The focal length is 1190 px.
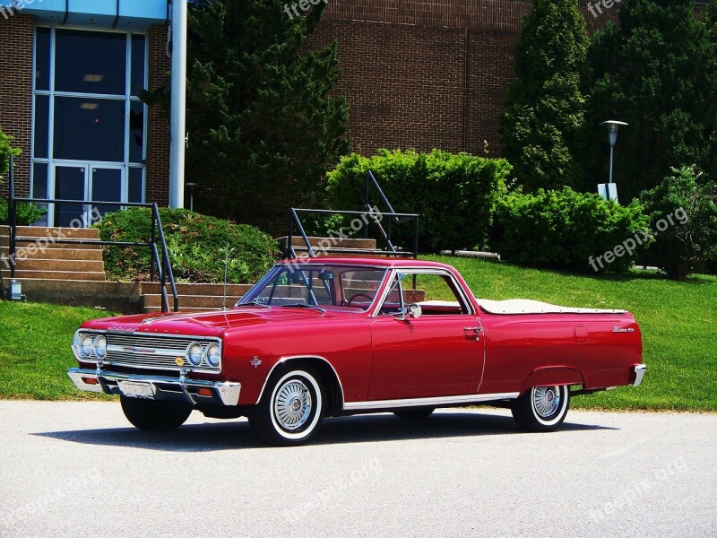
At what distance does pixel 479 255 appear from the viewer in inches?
1094

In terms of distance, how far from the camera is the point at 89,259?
19.7 metres

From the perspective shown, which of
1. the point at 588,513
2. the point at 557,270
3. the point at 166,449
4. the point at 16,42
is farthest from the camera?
the point at 16,42

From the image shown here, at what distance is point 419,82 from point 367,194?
42.6ft

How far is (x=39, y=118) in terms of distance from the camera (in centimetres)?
3312

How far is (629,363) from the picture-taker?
12.7 metres

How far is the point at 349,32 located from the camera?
35000 mm

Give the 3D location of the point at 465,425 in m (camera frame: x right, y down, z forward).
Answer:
(1.14, 1.67, 12.68)

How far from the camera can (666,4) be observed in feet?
113

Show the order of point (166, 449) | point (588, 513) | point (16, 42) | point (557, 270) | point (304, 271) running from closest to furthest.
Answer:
point (588, 513) < point (166, 449) < point (304, 271) < point (557, 270) < point (16, 42)

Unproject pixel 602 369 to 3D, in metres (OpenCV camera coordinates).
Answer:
(2.56, 1.06, 12.47)

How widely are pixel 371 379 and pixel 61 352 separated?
618 centimetres

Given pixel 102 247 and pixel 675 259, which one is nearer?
pixel 102 247

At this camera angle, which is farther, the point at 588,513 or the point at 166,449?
the point at 166,449

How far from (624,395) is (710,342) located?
180 inches

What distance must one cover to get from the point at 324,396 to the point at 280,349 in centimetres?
73

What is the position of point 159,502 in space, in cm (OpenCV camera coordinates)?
(-124, 145, 739)

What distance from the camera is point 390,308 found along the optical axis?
11.1 meters

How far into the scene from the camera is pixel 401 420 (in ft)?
42.4

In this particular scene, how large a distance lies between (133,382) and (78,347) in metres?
0.95

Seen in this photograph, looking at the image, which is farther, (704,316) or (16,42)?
(16,42)

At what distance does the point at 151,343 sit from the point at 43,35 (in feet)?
82.6

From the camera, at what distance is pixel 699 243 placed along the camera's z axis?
26.8m
